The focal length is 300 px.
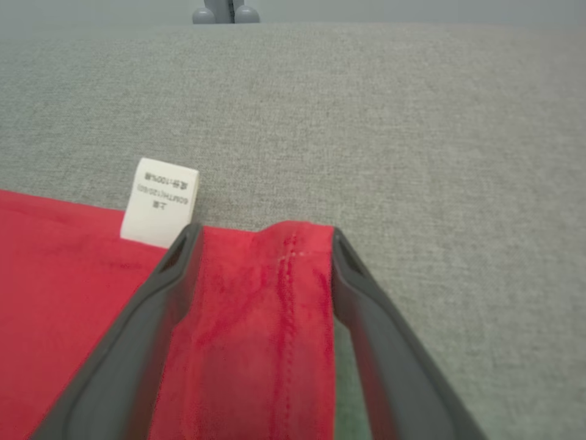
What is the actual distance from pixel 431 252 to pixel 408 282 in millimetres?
16

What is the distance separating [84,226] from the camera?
111 mm

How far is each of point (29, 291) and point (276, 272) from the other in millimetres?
94

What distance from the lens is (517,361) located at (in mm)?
101

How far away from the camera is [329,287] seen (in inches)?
3.58

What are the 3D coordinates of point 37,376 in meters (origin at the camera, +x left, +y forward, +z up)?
(0.084, 0.089, -0.052)

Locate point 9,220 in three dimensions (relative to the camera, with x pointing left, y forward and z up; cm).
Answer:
(12.1, 11.4, 0.0)

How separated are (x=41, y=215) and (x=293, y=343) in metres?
0.116

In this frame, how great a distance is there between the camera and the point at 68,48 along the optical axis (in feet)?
0.648

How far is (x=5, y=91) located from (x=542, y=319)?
11.92 inches

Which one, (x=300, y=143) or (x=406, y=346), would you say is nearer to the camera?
(x=406, y=346)

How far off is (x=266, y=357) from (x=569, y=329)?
0.104 meters

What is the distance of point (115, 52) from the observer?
192mm

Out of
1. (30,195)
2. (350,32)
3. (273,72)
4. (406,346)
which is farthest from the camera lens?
(350,32)

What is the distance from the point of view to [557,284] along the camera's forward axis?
114 millimetres

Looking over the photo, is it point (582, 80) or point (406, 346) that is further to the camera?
point (582, 80)

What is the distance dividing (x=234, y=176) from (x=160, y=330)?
7.9 centimetres

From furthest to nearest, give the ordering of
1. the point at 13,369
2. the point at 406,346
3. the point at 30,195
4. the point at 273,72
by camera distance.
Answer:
1. the point at 273,72
2. the point at 30,195
3. the point at 13,369
4. the point at 406,346

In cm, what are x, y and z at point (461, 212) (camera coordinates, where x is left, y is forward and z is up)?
(-6.8, 12.7, 0.3)

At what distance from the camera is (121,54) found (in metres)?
0.190

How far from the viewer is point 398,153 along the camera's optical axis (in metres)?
0.142

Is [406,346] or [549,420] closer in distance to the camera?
[406,346]

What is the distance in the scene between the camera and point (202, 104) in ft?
0.521
